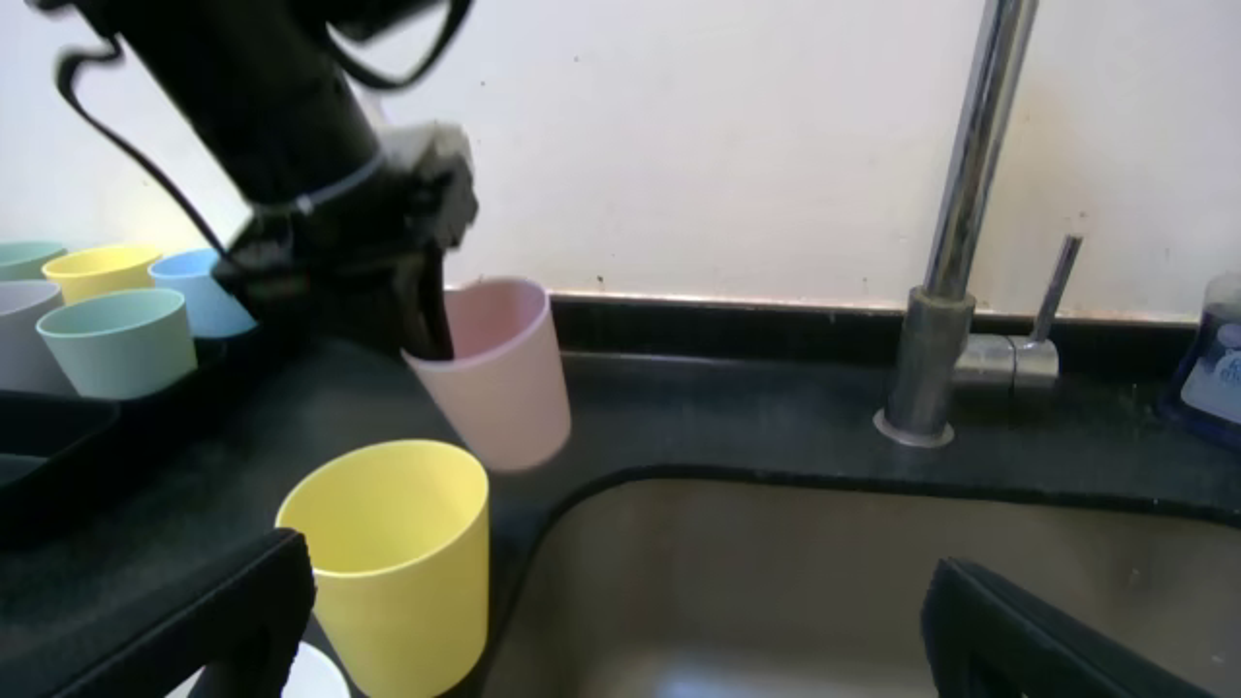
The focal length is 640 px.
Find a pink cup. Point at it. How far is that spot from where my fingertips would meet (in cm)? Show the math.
Where the fingertips would meet: pixel (619, 550), depth ~ 9.9 cm
Pink cup: pixel (497, 388), depth ~ 29.2 cm
Forward = object depth - fingertip depth = 29.2 - 9.9 = 19.3 cm
Right of the fingertips ~ -5.5 cm
Down from the fingertips ~ -1.5 cm
Straight-line distance = sqrt(forward**2 + right**2 + down**2) = sqrt(19.3**2 + (-5.5)**2 + (-1.5)**2) = 20.1 cm
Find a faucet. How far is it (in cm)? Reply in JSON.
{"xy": [951, 357], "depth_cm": 37.6}
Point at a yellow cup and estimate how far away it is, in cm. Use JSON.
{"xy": [92, 272], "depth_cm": 50.0}
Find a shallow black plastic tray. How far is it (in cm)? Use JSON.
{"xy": [84, 446], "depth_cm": 34.7}
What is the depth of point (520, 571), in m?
0.32
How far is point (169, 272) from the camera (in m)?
0.49
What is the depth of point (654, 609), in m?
0.39
